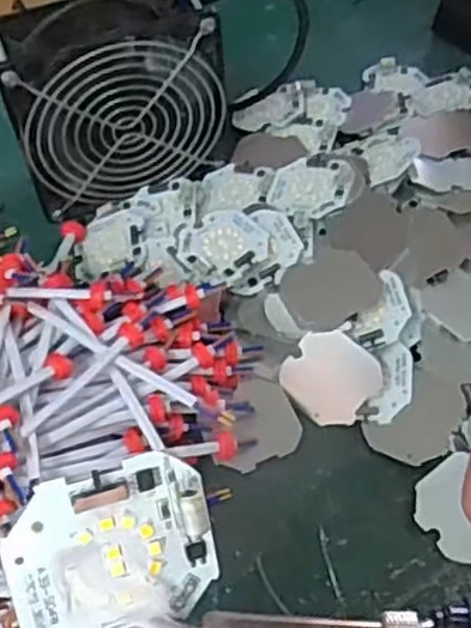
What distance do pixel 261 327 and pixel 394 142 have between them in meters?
0.157

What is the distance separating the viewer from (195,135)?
1.628 feet

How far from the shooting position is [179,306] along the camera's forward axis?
428 mm

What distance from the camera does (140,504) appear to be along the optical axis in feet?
0.637

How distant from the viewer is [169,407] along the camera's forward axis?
40.2 cm

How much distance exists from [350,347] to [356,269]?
0.163 feet

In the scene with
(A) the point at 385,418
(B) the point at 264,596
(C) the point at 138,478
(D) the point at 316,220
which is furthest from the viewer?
(D) the point at 316,220

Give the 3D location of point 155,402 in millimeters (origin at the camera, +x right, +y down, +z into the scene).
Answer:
(-38, 43, 401)

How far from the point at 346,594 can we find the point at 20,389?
18.0 cm

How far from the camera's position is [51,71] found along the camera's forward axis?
438 millimetres

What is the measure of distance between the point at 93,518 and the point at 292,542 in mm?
228

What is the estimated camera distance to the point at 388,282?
444 millimetres

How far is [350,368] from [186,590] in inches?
9.37

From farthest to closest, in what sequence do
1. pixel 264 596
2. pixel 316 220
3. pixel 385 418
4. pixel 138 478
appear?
pixel 316 220 → pixel 385 418 → pixel 264 596 → pixel 138 478

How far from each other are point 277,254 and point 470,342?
0.376 feet

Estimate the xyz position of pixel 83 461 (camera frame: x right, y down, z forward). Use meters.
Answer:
(-0.071, 0.069, 0.391)

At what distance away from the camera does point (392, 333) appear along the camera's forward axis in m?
0.430

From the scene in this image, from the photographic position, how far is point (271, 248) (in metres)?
0.460

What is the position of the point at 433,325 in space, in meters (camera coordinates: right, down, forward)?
(0.106, 0.007, 0.440)

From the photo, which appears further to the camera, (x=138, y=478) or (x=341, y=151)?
(x=341, y=151)

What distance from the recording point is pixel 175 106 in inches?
18.59

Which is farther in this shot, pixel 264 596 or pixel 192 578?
pixel 264 596
